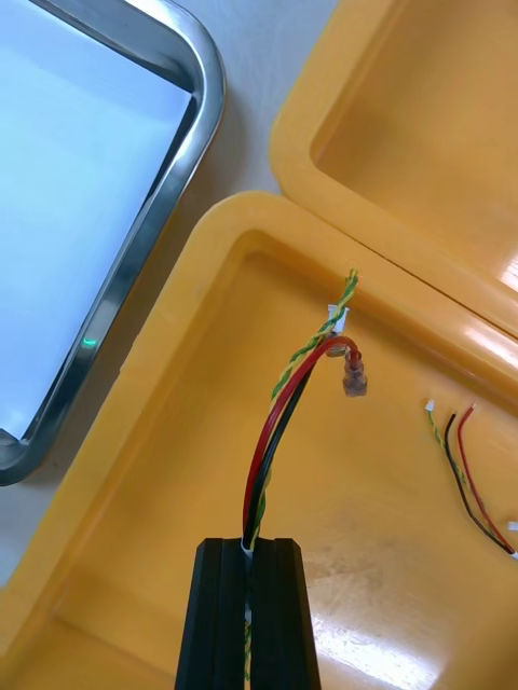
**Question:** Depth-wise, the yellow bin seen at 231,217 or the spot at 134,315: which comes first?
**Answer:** yellow bin seen at 231,217

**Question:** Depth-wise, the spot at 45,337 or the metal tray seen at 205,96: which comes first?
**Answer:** metal tray seen at 205,96

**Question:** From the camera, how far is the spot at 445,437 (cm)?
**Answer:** 24.5

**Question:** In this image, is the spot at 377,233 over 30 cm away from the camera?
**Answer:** no

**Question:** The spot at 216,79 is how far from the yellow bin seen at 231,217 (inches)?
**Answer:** 2.9

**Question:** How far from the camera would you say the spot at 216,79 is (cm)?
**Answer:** 18.8

